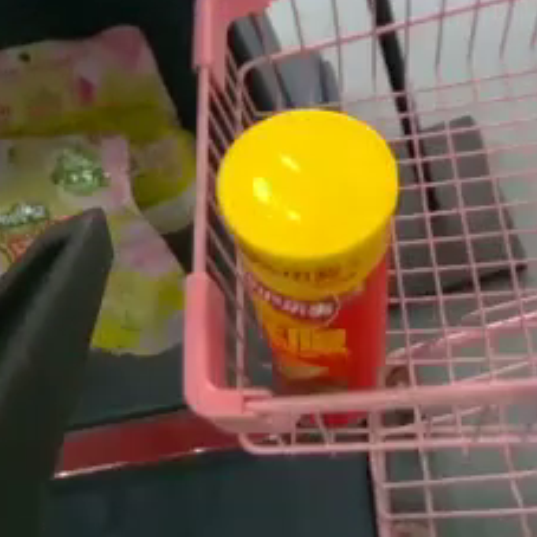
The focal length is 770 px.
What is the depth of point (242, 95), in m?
0.531
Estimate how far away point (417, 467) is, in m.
0.979
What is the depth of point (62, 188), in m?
0.505
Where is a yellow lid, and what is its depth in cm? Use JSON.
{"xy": [308, 178], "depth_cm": 28.9}
